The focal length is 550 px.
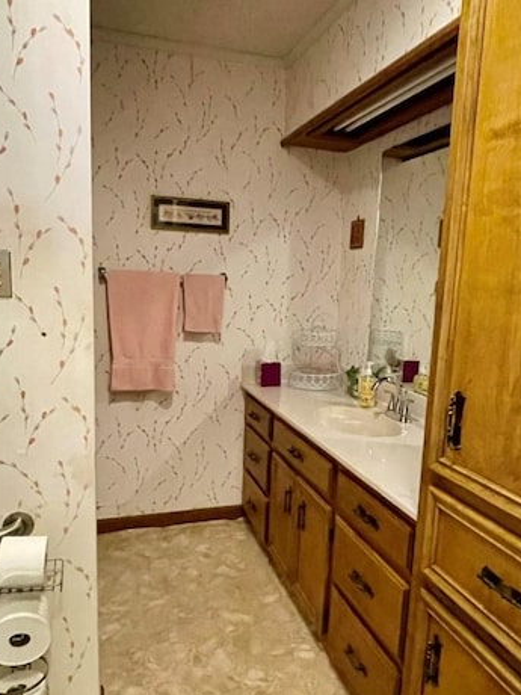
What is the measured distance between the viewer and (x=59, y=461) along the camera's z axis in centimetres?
151

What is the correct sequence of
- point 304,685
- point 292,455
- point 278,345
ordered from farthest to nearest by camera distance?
1. point 278,345
2. point 292,455
3. point 304,685

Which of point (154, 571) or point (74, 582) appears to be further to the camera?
point (154, 571)

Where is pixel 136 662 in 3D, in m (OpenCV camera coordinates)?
(-0.45, 1.15, 1.97)

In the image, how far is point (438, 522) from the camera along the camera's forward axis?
125 centimetres

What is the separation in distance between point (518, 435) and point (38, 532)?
126cm

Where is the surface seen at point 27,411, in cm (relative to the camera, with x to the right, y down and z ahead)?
(-62, 18, 147)

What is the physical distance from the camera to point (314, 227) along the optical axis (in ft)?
10.2

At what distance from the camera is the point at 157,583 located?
8.15 feet

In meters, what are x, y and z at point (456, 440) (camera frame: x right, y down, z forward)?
(0.43, 0.21, 1.19)

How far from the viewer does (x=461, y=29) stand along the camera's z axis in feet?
3.93

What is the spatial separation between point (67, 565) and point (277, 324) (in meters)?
1.87

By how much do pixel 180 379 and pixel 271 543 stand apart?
982mm

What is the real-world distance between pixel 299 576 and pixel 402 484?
0.90 m

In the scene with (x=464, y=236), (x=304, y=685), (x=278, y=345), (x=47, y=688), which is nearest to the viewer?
(x=464, y=236)

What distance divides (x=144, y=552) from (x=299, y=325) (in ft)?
4.84

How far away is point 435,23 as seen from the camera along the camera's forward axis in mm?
1650

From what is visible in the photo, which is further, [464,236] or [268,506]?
[268,506]

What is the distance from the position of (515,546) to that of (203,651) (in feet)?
4.82

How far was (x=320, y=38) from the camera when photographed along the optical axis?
8.34 feet

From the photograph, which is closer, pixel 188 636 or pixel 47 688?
pixel 47 688

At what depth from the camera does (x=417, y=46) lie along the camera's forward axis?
1.74 metres

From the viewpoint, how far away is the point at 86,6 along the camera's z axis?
140 cm
